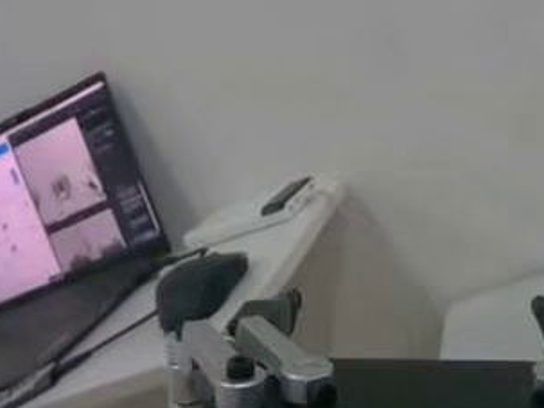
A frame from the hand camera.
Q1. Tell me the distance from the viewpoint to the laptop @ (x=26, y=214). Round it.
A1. ~36 inches.

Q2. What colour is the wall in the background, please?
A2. Light grey or off-white

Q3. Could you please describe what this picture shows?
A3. An open laptop with its screen on sits on a white surface against a plain pale wall, with metallic and dark mechanical parts in the foreground.

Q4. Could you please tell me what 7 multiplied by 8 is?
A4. 7 multiplied by 8 is 56.

